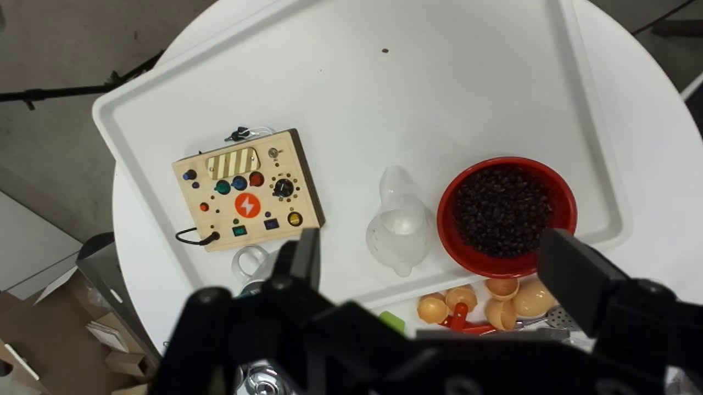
> What's the distance to the wooden box at (269, 202) from the camera position? Reply in plain English.
Somewhere near 58.4 cm.
> Give me the depth of the surface at (23, 276). Reply in plain English.
About 168.2 cm from the camera.
> How far does the camera sit from the surface at (91, 79)? Reply in plain English.
Somewhere near 161.6 cm.
> I want to know how far the surface at (621, 63) is from the camera. Reply in plain English.
That's 47.0 cm.
> how far between the surface at (23, 276) and the wooden box at (269, 202)
Reply in plain English.
Close to 169.2 cm.
> From where this photo was taken, how far away is the surface at (95, 226)? Reply in plain English.
Depth: 189.1 cm.
> depth of the surface at (263, 269)
Reply in plain English.
I'd say 58.3 cm.
> What's the distance to the surface at (243, 106) from the camera position? Reply in plain English.
The camera is 57.5 cm from the surface at (243, 106).
